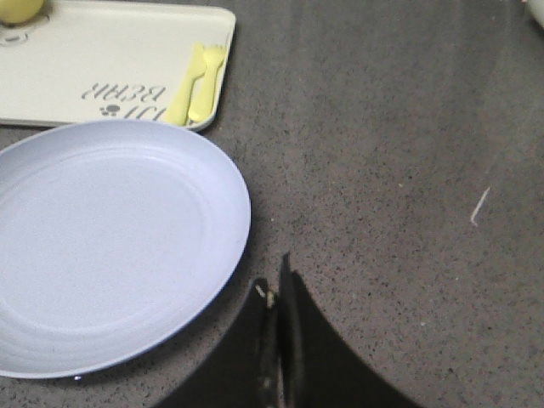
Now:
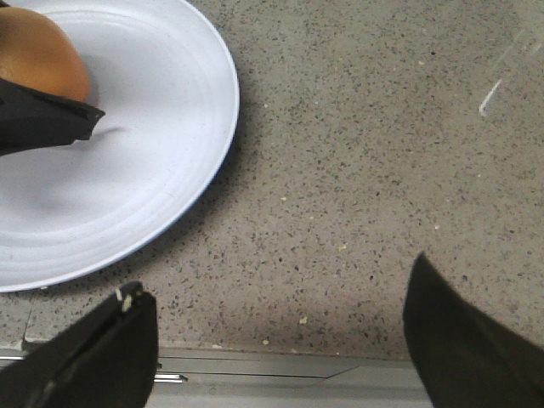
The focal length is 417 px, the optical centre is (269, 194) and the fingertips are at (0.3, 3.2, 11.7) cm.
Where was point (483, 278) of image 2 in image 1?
[467, 370]
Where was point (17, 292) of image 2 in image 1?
[55, 381]
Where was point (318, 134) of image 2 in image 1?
[316, 243]
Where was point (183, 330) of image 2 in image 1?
out of view
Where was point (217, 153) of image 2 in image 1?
[232, 259]
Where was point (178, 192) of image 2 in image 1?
[198, 292]
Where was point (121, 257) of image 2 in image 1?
[147, 349]
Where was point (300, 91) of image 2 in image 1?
[301, 208]
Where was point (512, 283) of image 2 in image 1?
[494, 375]
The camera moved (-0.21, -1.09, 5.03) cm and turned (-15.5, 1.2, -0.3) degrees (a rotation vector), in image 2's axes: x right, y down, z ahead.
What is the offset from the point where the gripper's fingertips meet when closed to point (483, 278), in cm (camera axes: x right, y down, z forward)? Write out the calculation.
In image 1: (467, 370)
Lens distortion: small
With the camera's turn undone = (467, 370) rotated by (15.5, -1.2, 0.3) degrees = (442, 248)
Disparity in x = 442 - 483 = -41 px
Pixels from centre = 442 - 269 = 173 px
Depth = (focal length * move right - pixels from centre * move ahead) / disparity = (417 * (-0.21) - 173 * 5.03) / (-41) = (-87.57 - 870.19) / (-41) = -957.76 / (-41) = 23.4 cm
Right of the camera = (x - centre x) * depth / focal length = (483 - 269) * 23.4 / 417 = 12.0 cm
Down from the camera = (y - centre y) * depth / focal length = (278 - 194) * 23.4 / 417 = 4.7 cm
Offset = (right, down, depth) - fingertips = (12.0, 4.7, 23.4) - (0.3, 3.2, 11.7) = (11.7, 1.5, 11.7) cm
Is that point where the fingertips would close? no
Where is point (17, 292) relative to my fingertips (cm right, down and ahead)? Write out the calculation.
In image 1: (55, 381)
Lens distortion: small
With the camera's turn undone = (55, 381) rotated by (15.5, -1.2, 0.3) degrees = (60, 258)
Disparity in x = 60 - 17 = 43 px
Pixels from centre = 60 - 269 = -209 px
Depth = (focal length * move right - pixels from centre * move ahead) / disparity = (417 * (-0.21) - (-209) * 5.03) / 43 = (-87.57 - (-1051.27)) / 43 = 963.7 / 43 = 22.4 cm
Right of the camera ≈ -13.4 cm
Down from the camera ≈ 5.2 cm
Offset = (right, down, depth) - fingertips = (-13.4, 5.2, 22.4) - (0.3, 3.2, 11.7) = (-13.7, 2.0, 10.7) cm
Is that point where the fingertips would close? no
